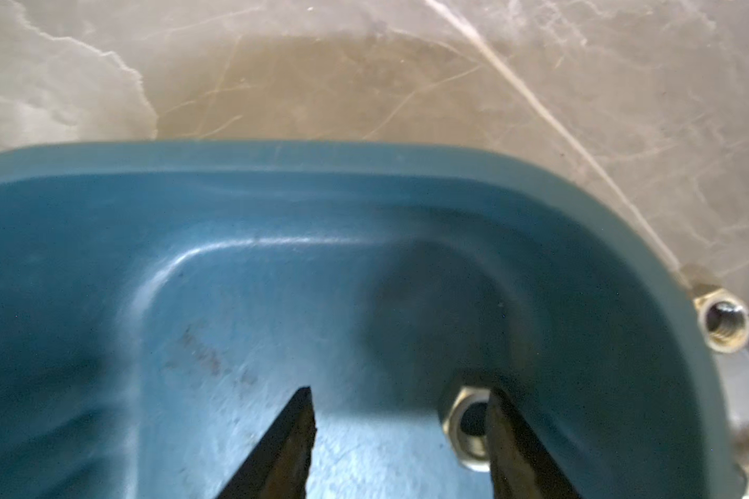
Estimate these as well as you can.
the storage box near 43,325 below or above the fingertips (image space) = above
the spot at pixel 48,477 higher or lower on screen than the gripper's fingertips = lower
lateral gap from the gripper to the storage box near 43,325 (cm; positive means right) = -10
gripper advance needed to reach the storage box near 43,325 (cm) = 1
